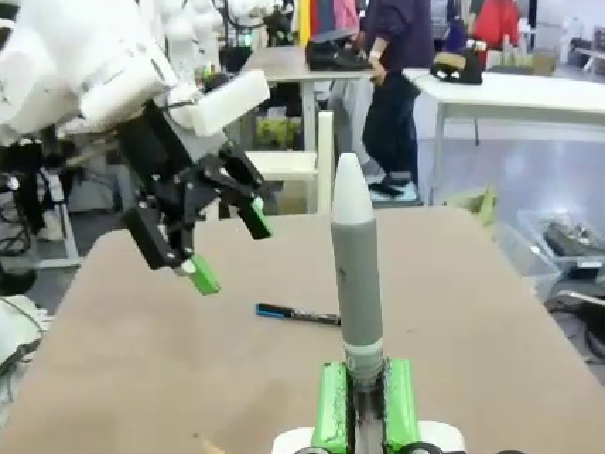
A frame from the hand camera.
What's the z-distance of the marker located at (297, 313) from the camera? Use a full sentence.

From the lens, the marker located at (297, 313) is about 1.8 ft away.

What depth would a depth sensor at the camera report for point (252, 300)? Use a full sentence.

Point (252, 300) is at a depth of 2.0 ft.

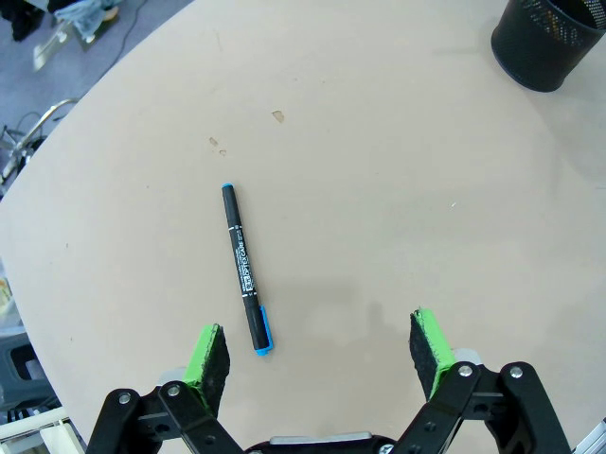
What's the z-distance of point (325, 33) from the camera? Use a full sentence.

From the lens, point (325, 33) is about 0.9 ft away.

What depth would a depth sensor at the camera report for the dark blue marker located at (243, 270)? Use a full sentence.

The dark blue marker located at (243, 270) is at a depth of 0.8 ft.

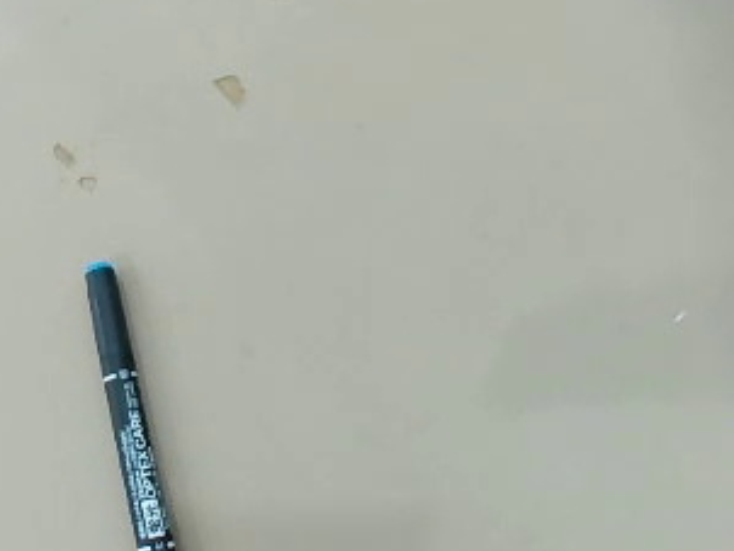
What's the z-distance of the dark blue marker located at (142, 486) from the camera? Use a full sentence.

From the lens, the dark blue marker located at (142, 486) is about 0.8 ft away.

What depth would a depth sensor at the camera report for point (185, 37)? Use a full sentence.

Point (185, 37) is at a depth of 0.9 ft.

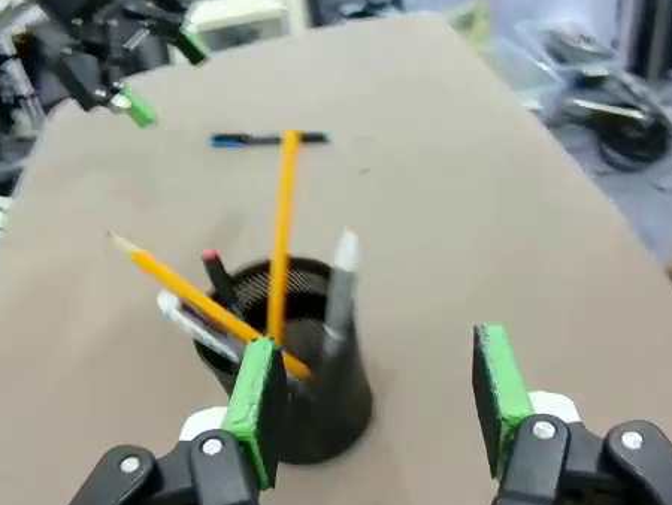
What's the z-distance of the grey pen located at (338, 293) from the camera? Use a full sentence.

From the lens, the grey pen located at (338, 293) is about 0.8 ft away.

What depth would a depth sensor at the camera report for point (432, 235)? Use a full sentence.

Point (432, 235) is at a depth of 1.4 ft.

